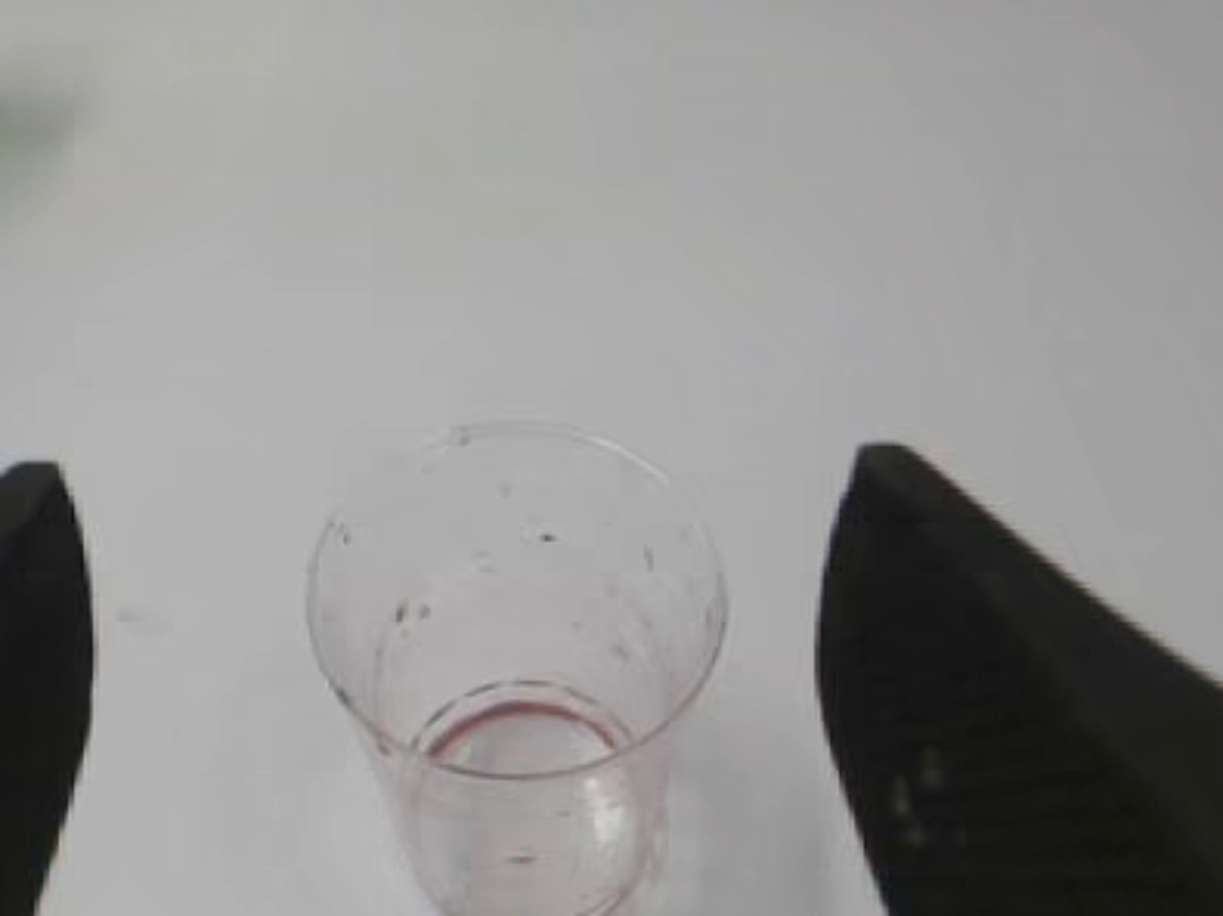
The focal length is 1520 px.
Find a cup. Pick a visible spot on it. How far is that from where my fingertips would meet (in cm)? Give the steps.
Where the fingertips would meet: pixel (462, 587), depth ≈ 12.1 cm
Cup: pixel (515, 673), depth ≈ 35.3 cm
Ahead = object depth - fingertip depth = 35.3 - 12.1 = 23.2 cm
Right of the fingertips ≈ 1.0 cm
Down from the fingertips ≈ 6.8 cm
Distance = sqrt(ahead^2 + right^2 + down^2) = sqrt(23.2^2 + 1.0^2 + 6.8^2) = 24.2 cm
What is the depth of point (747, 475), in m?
0.39
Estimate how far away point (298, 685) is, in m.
0.35
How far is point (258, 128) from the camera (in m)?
0.50
